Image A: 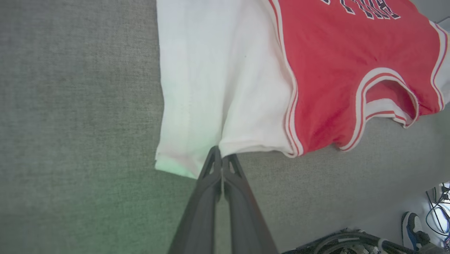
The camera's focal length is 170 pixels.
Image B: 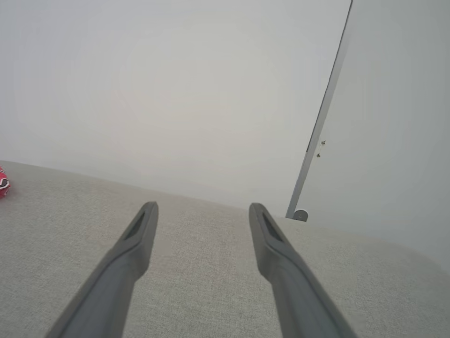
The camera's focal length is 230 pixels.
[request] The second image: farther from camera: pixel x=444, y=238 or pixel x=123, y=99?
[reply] pixel x=444, y=238
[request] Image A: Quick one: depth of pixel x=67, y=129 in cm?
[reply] 9.5 cm
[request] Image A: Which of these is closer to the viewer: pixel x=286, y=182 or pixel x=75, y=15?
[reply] pixel x=75, y=15
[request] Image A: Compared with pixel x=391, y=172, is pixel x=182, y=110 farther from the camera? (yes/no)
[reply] no
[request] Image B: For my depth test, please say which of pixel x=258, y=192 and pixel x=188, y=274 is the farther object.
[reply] pixel x=258, y=192
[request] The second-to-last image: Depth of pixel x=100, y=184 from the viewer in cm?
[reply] 9.7 cm
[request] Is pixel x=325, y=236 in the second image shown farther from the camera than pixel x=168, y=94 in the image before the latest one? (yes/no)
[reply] yes
